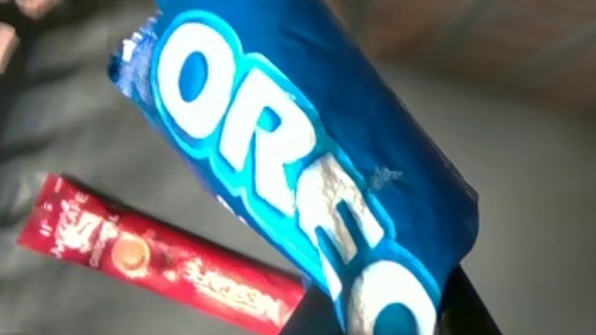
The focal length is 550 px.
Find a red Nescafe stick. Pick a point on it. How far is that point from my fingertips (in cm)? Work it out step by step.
Where the fingertips would meet: pixel (376, 288), depth ≈ 9.5 cm
Red Nescafe stick: pixel (82, 229), depth ≈ 25.1 cm
Forward = object depth − fingertip depth = 25.1 − 9.5 = 15.6 cm
Right of the fingertips ≈ -13.7 cm
Down from the fingertips ≈ 2.8 cm
Total distance = √(forward² + right² + down²) = √(15.6² + (-13.7)² + 2.8²) = 20.9 cm
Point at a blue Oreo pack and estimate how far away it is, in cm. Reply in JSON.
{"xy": [244, 73], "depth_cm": 7.6}
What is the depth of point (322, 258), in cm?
7.0
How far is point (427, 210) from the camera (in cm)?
7.1
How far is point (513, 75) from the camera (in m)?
0.237
